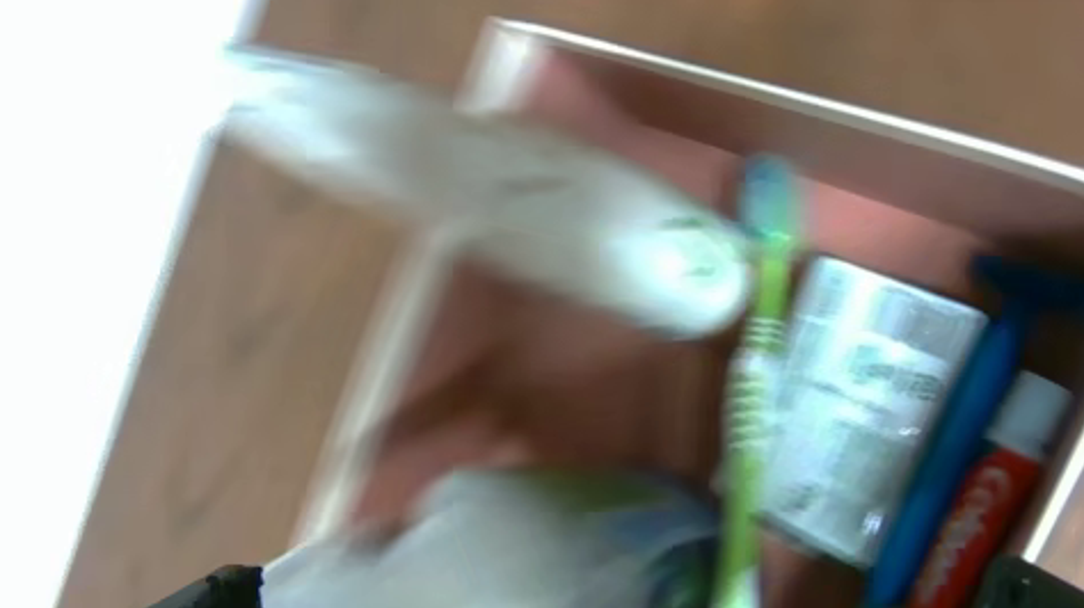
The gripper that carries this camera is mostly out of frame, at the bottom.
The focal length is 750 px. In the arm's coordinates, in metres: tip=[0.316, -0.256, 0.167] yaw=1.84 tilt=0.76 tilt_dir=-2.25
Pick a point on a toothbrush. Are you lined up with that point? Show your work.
Toothbrush: pixel (769, 213)
Going straight down, the gripper lands at: (845, 512)
Gap right in the image ~ -0.021 m
Gap up in the image ~ 0.098 m
Image right, in the arm's axes = (cos(yaw), sin(yaw)) = (cos(1.84), sin(1.84)) = (-0.266, 0.964)
Image up, in the arm's axes = (-sin(yaw), cos(yaw)) = (-0.964, -0.266)
Move = gap right * image right + gap up * image up = -0.021 * (-0.266, 0.964) + 0.098 * (-0.964, -0.266) = (-0.089, -0.046) m
Target = tip + move = (0.316, -0.256) + (-0.089, -0.046) = (0.227, -0.302) m
Length of the move = sqrt((-0.089)**2 + (-0.046)**2) = 0.100 m
Lined up (within 0.02 m)? 0.100 >= 0.02, so no
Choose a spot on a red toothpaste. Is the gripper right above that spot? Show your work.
Red toothpaste: pixel (998, 485)
Going straight down, the gripper lands at: (845, 512)
Gap right in the image ~ 0.042 m
Gap up in the image ~ 0.009 m
Image right, in the arm's axes = (cos(yaw), sin(yaw)) = (cos(1.84), sin(1.84)) = (-0.266, 0.964)
Image up, in the arm's axes = (-sin(yaw), cos(yaw)) = (-0.964, -0.266)
Move = gap right * image right + gap up * image up = 0.042 * (-0.266, 0.964) + 0.009 * (-0.964, -0.266) = (-0.020, 0.038) m
Target = tip + move = (0.316, -0.256) + (-0.020, 0.038) = (0.296, -0.218) m
Length of the move = sqrt((-0.020)**2 + 0.038**2) = 0.043 m
Lined up (within 0.02 m)? 0.043 >= 0.02, so no
